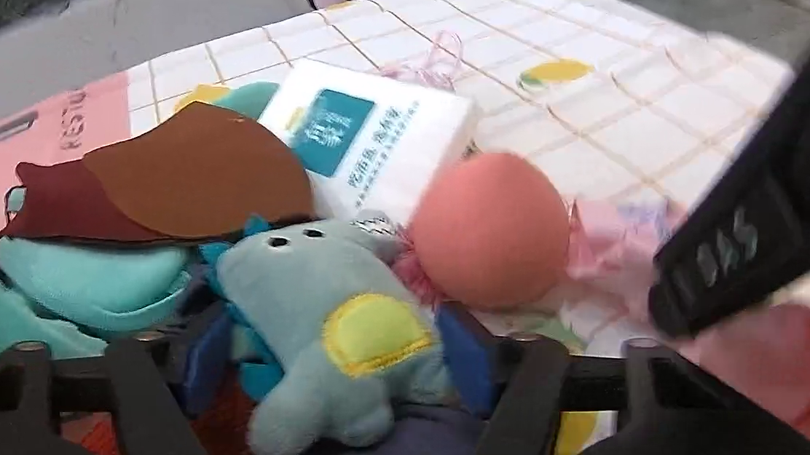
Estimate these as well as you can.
Seen by the camera, which item is not farther left, the teal plush animal or the coral ball?
Answer: the coral ball
To drag the coral ball away from the teal plush animal, should I pull it leftward in the picture?
Answer: no
Imagine wiping the image blank with a sideways stroke beginning at the right border. Does the teal cloth near (109, 291) vanish ahead of the centre point?
Answer: no
Suppose the image is mirrored across its vertical midline. Is the teal cloth near (109, 291) then left or right of centre?
Answer: right
